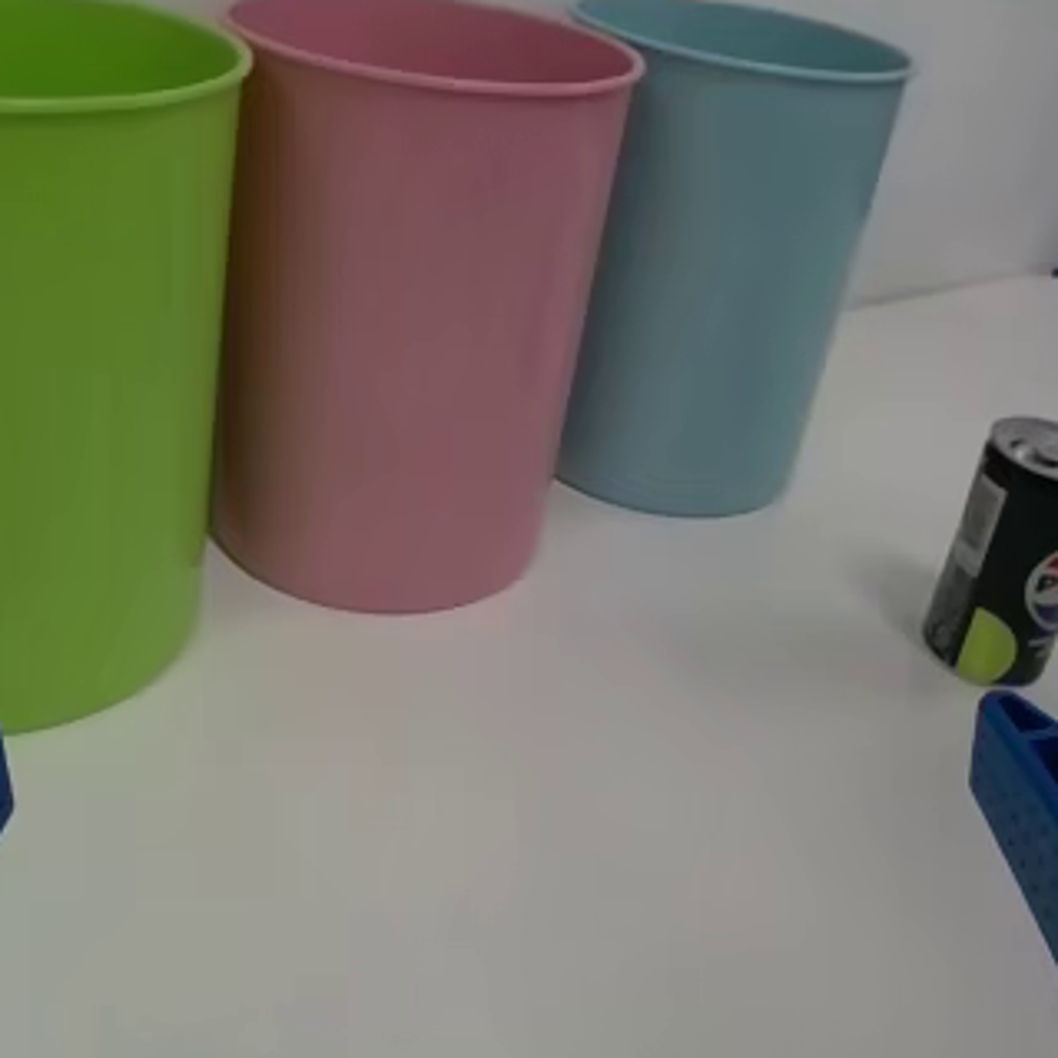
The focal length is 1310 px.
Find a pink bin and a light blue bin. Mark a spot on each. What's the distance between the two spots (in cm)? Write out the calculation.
Pink bin: at (409, 240), depth ≈ 46.1 cm
Light blue bin: at (741, 194), depth ≈ 56.9 cm
Difference in the image plane ≈ 14.0 cm
Depth difference = 56.9 - 46.1 = 10.8 cm
Total distance = sqrt(difference in the image plane^2 + depth difference^2) = sqrt(14.0^2 + 10.8^2) = 17.7 cm
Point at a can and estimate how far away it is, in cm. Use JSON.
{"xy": [1029, 519], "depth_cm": 50.7}
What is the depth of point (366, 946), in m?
0.377
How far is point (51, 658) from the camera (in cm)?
42.9
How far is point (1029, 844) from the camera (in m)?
0.135
